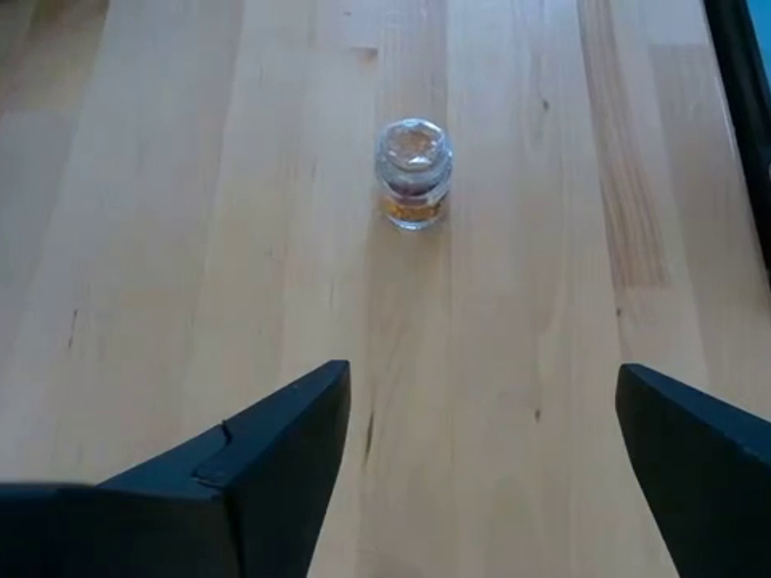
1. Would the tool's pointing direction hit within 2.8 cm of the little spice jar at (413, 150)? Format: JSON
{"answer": false}
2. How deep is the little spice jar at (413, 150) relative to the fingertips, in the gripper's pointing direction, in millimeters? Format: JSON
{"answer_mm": 174}
